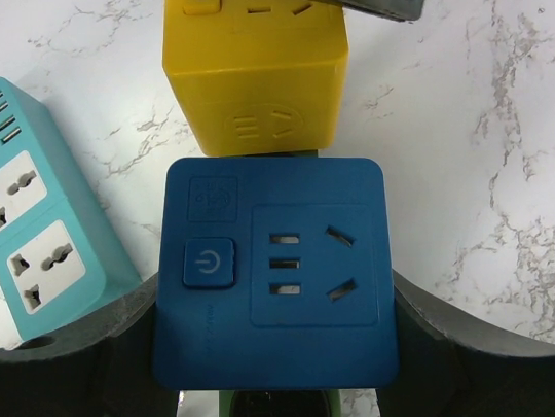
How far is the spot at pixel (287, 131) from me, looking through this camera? 155 mm
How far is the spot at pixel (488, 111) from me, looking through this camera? 198 mm
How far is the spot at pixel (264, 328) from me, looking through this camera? 97 mm
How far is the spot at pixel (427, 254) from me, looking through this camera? 183 mm
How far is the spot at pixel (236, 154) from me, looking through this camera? 167 mm
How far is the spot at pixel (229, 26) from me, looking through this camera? 127 mm
